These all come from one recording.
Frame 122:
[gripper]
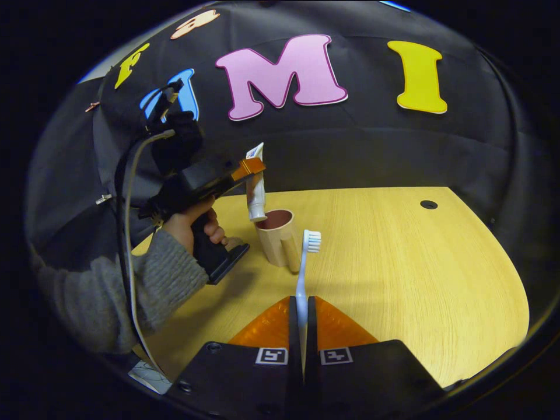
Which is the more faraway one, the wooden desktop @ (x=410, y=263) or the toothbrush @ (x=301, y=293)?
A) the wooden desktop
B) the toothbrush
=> A)
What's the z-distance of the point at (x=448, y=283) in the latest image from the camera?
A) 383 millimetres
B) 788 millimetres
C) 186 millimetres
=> C)
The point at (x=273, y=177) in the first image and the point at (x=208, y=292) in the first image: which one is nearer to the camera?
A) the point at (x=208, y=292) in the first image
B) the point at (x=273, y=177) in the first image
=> A)
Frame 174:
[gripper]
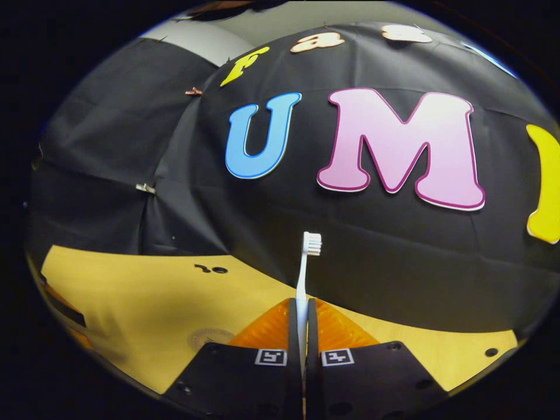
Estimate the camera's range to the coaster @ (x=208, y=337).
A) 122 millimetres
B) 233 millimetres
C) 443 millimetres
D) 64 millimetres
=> B)
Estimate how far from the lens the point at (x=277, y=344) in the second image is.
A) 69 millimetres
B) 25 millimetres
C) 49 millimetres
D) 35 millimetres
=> A)
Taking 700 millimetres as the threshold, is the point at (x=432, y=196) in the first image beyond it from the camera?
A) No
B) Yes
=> A)
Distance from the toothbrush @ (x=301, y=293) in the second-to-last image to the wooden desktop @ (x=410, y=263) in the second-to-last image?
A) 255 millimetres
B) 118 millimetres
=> A)
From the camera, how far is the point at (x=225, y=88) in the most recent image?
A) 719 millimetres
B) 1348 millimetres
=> A)
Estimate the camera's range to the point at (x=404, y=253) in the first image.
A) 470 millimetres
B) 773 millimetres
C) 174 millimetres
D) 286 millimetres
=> D)
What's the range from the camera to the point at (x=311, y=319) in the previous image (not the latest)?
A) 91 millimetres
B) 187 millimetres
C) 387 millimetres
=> A)
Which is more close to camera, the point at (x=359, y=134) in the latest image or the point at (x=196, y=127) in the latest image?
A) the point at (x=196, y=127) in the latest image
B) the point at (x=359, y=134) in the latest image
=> B)
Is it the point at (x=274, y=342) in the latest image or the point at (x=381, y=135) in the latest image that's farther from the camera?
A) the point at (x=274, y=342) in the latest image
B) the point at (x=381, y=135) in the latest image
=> B)
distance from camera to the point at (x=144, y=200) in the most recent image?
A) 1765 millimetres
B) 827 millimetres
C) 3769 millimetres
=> B)
